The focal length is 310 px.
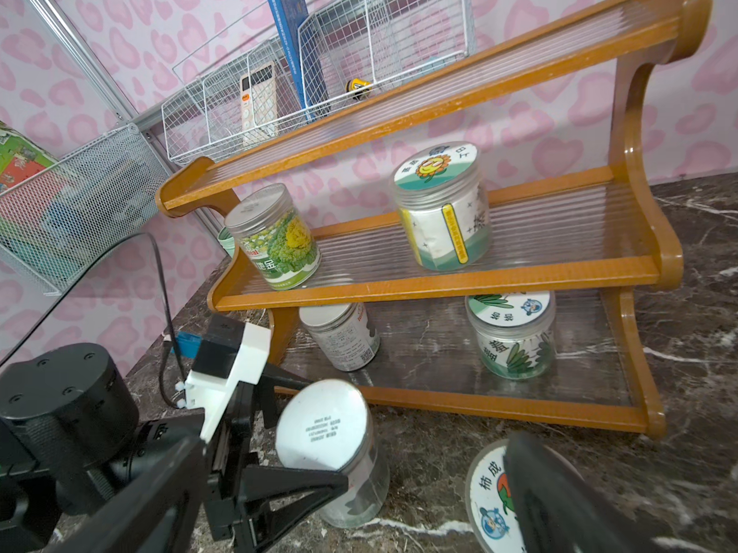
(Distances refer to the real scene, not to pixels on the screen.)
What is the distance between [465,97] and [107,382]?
0.30 m

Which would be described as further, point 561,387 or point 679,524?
point 561,387

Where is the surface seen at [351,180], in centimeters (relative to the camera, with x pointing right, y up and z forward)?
(-4.2, 20.2, 70.1)

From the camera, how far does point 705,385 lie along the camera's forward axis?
0.31 meters

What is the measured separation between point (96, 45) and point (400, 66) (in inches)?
27.59

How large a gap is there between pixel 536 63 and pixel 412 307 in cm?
34.9

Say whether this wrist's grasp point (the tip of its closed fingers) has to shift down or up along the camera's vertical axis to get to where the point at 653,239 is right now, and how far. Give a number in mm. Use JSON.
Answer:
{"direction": "up", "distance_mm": 76}

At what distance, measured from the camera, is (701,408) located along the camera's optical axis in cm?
30.2

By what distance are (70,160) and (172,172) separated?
0.20 metres

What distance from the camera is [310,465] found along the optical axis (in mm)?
246

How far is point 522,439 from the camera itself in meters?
0.09

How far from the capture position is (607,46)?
187 millimetres

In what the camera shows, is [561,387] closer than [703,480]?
No

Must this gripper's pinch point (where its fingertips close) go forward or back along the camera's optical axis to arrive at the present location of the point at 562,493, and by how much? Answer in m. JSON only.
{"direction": "back", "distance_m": 0.025}

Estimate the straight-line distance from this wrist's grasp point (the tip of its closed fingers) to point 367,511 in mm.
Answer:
250

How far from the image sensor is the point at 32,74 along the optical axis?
24.15 inches

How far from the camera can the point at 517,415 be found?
0.33m

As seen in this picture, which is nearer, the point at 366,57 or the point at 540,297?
the point at 540,297

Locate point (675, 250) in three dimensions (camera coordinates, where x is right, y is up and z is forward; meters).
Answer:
(0.207, 0.017, 0.222)

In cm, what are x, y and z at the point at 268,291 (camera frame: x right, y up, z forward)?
(-13.5, -1.9, 40.5)

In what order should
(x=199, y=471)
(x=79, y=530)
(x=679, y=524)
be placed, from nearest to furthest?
(x=79, y=530) < (x=199, y=471) < (x=679, y=524)

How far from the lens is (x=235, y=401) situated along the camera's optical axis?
9.71 inches

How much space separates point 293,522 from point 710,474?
341 millimetres

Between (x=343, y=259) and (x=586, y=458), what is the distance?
0.32m

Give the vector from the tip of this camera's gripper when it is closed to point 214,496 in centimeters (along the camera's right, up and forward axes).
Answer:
(-10.1, -9.0, 11.1)

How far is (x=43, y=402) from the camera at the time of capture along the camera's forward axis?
17.2 cm

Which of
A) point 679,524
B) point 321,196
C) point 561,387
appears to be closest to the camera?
point 679,524
